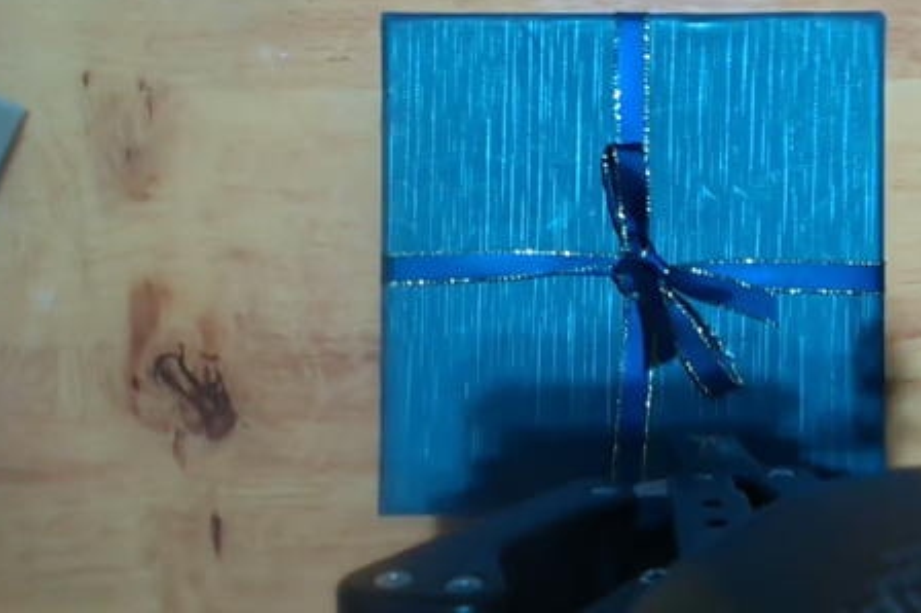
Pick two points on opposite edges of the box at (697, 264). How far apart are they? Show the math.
True size ≈ 14.7 cm
Endpoints: (385, 264), (880, 264)
Apparent size = 880 - 385 = 495 px
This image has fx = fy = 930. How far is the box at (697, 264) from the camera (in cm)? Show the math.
Depth = focal length × true size / apparent size = 930 × 14.7 / 495 = 27.6 cm
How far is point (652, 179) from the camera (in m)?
0.28
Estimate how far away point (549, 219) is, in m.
0.28
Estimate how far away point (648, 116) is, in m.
0.28
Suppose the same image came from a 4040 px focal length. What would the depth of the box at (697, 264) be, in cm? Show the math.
Depth = focal length × true size / apparent size = 4040 × 14.7 / 495 = 120.0 cm
